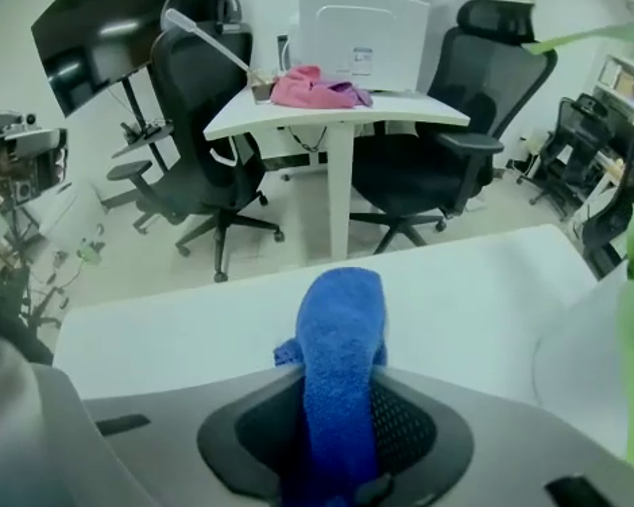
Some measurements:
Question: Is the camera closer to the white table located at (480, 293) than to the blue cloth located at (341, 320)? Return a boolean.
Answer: False

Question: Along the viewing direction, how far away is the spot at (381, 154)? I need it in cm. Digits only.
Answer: 70.6

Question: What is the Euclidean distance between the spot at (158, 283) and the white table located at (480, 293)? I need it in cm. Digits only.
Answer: 150.2

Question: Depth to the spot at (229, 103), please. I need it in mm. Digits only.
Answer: 494

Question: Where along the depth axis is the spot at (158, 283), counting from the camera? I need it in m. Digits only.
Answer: 1.117

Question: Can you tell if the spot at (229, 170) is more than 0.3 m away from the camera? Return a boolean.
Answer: True

